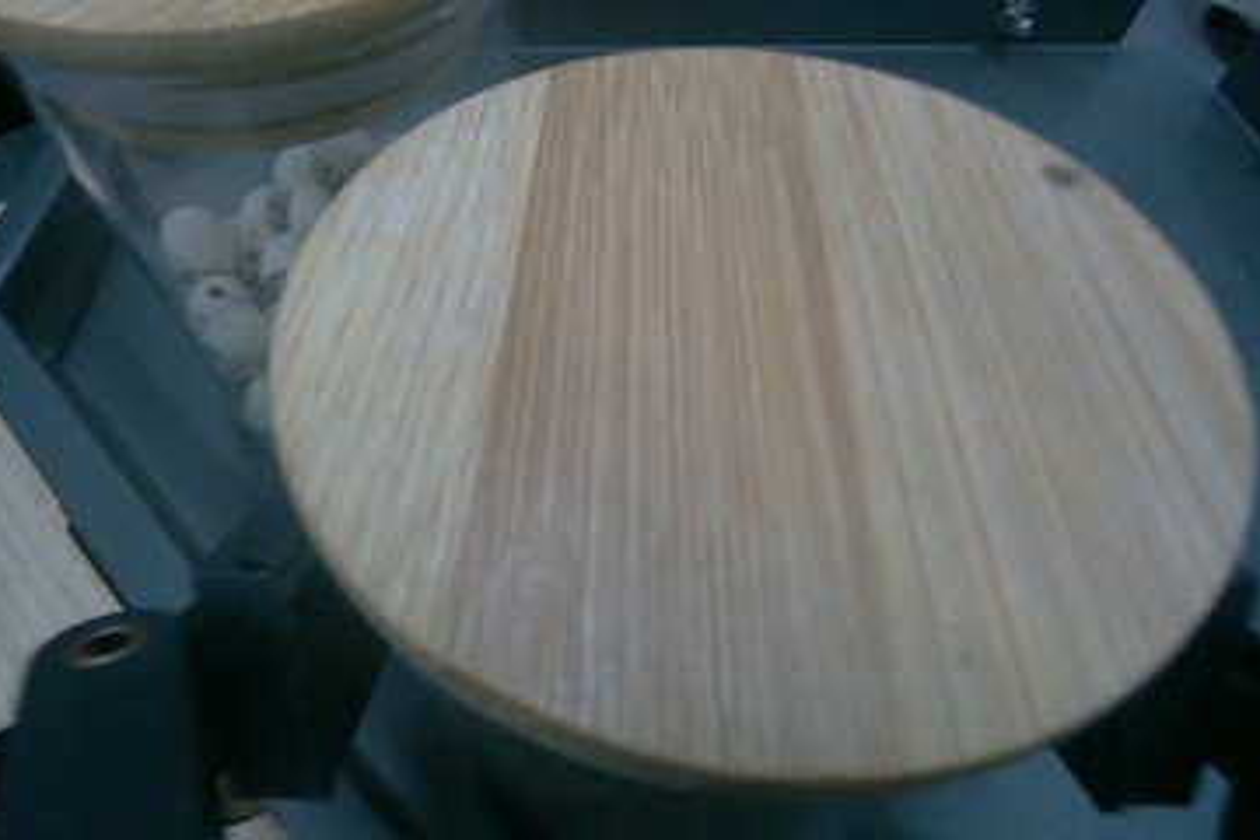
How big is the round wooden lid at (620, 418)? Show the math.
Actual span ≈ 5.2 cm
Opposite edges: (278, 418), (1251, 418)
Span in the image = 1251 - 278 = 973 px
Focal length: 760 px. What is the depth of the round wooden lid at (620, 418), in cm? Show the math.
Distance = focal length · actual span / span in the image = 760 · 5.2 / 973 = 4.1 cm
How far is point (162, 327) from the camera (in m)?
0.152
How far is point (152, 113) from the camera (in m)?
0.077
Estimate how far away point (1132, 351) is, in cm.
4.4
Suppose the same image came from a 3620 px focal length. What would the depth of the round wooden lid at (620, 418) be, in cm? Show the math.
Distance = focal length · actual span / span in the image = 3620 · 5.2 / 973 = 19.3 cm
